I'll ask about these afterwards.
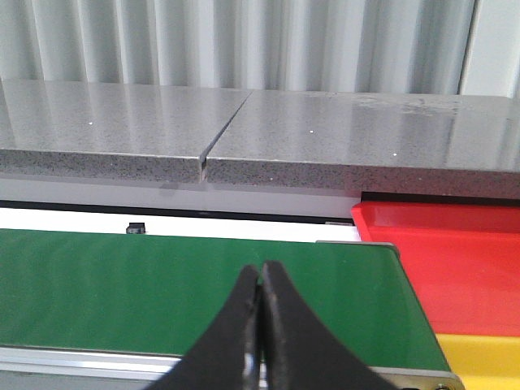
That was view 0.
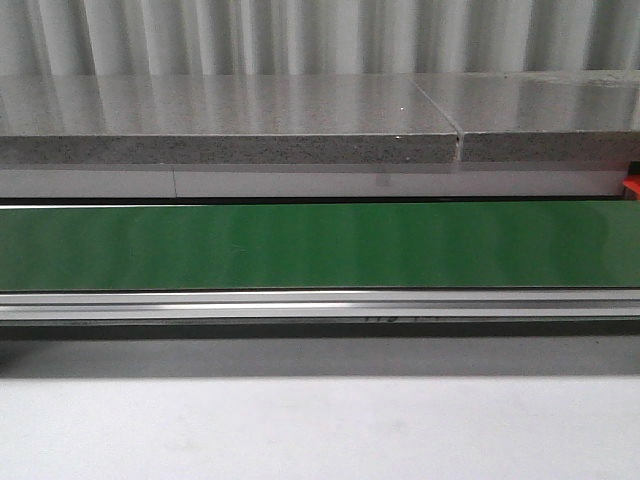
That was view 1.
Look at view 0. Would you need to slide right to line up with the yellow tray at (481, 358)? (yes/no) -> yes
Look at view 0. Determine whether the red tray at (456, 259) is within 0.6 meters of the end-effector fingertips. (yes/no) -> yes
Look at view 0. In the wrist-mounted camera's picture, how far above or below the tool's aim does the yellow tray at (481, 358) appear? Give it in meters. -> down 0.174 meters
